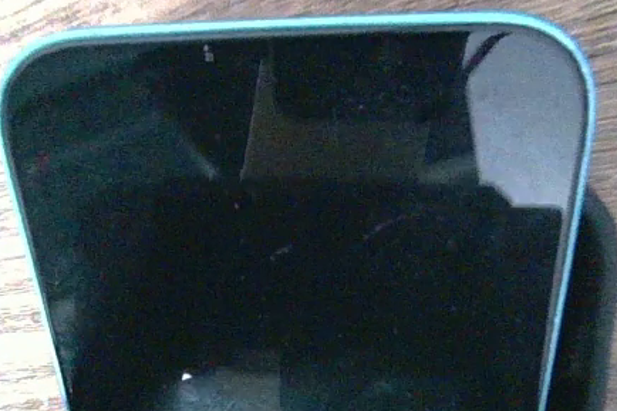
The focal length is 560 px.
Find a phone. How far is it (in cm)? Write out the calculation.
Position in the image: (302, 225)
Edge pixels: (47, 320), (559, 316)
Size in pixels = √((559 − 47)² + (320 − 316)²) = 512 px
True size ≈ 7.0 cm
Depth = focal length × true size / size in pixels = 560 × 7.0 / 512 = 7.7 cm
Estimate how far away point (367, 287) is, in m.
0.073
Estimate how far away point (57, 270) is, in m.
0.075
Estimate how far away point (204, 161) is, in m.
0.069
